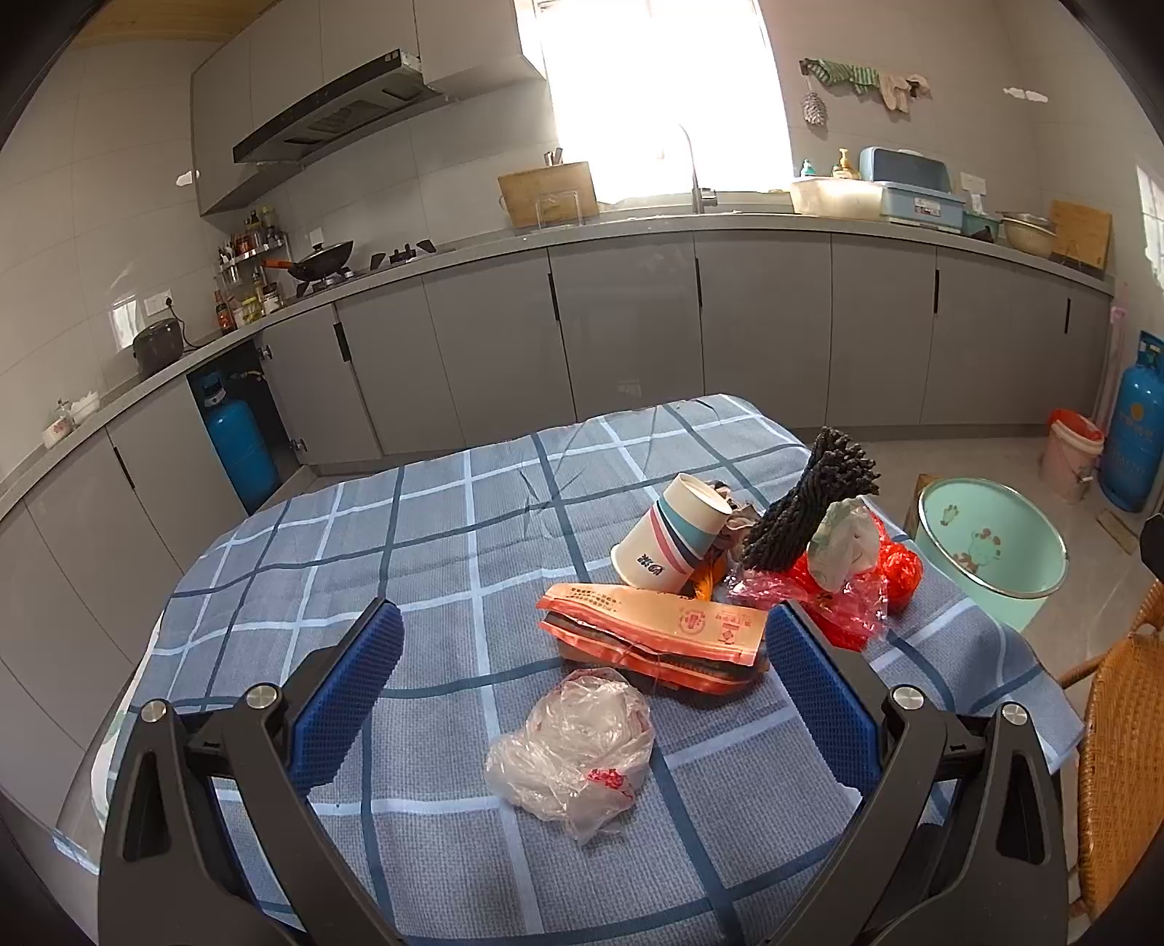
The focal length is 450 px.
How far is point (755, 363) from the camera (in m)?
1.29
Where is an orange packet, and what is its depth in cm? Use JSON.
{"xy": [660, 622], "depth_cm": 28.9}
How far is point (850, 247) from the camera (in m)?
1.03
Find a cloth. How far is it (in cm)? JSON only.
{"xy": [737, 813], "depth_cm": 20.3}
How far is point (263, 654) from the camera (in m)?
0.35
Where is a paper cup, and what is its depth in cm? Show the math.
Location: (664, 546)
Endpoints: (644, 514), (698, 562)
Span in pixels = sqrt((698 - 644)**2 + (562 - 514)**2) = 72 px
Actual span ~ 5.5 cm
Depth = focal length * actual span / span in pixels = 450 * 5.5 / 72 = 34.4 cm
